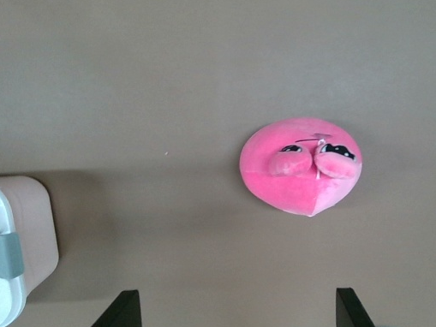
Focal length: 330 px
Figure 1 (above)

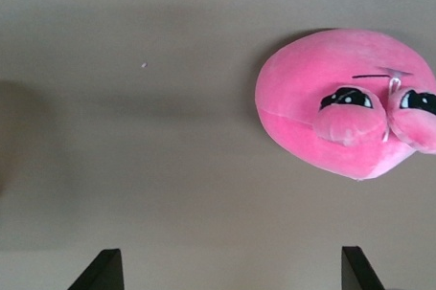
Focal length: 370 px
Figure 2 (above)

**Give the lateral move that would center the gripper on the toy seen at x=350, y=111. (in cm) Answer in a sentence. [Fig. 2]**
Seen from the wrist camera, the toy seen at x=350, y=111 is offset from the fingertips by 8.1 centimetres right.

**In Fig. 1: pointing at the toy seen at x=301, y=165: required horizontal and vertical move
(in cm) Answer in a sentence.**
The gripper is lined up with the toy seen at x=301, y=165 once it moves 6.4 centimetres right and 4.1 centimetres up.

